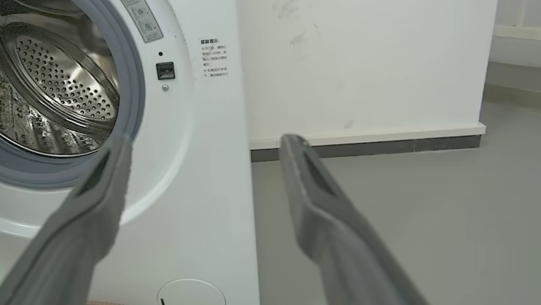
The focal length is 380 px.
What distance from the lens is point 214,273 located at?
0.608m

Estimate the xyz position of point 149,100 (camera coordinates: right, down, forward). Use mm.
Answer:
(-160, -69, 480)

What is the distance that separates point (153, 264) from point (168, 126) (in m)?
0.238

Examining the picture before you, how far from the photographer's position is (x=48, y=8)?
0.748m

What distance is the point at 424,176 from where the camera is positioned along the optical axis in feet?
3.665

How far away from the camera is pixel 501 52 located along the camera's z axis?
1.532 meters

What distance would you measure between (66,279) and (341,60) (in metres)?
1.067

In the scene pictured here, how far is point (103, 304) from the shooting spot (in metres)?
0.554

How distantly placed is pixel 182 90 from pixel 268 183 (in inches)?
25.78

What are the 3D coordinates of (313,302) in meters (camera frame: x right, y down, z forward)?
(0.076, 0.281, 0.756)

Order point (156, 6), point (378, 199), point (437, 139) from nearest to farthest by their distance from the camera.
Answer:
point (156, 6) → point (378, 199) → point (437, 139)

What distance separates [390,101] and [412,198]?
28.0 cm

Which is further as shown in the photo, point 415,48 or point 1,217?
point 415,48

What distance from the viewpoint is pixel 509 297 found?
0.771 metres

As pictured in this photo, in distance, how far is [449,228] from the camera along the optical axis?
3.053 feet

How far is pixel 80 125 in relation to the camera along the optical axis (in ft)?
2.809

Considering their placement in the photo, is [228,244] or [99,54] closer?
[228,244]

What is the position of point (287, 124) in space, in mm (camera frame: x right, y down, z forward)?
(45, -82, 1143)

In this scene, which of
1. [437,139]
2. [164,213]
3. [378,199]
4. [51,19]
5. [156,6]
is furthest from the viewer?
[437,139]

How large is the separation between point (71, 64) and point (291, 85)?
1.940 feet

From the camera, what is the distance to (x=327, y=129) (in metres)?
1.163

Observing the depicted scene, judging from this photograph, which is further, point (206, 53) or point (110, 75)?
point (110, 75)

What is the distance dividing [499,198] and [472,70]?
349mm
